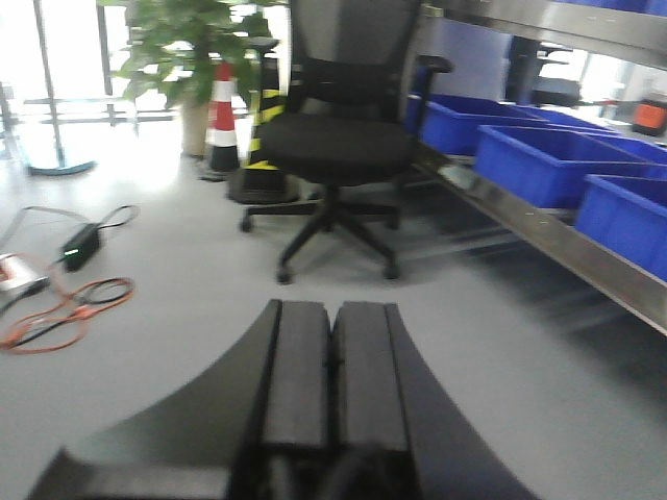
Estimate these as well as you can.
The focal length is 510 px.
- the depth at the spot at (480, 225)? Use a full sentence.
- From the viewpoint of this photo, the spot at (480, 225) is 2.20 m away.
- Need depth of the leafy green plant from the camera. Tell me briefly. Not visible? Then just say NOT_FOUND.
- The leafy green plant sits 2.33 m from the camera.
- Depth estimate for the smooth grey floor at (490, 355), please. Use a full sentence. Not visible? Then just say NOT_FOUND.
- The distance from the camera to the smooth grey floor at (490, 355) comes out to 1.46 m.
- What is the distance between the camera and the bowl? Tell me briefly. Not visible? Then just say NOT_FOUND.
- NOT_FOUND
